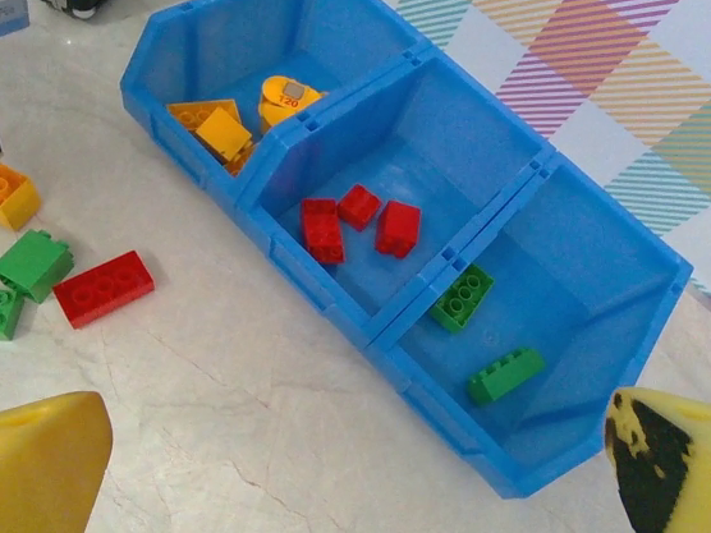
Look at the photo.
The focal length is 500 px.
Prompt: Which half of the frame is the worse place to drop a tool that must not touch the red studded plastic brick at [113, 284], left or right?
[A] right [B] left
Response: B

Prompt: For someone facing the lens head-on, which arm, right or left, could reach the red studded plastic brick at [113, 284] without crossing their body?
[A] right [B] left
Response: A

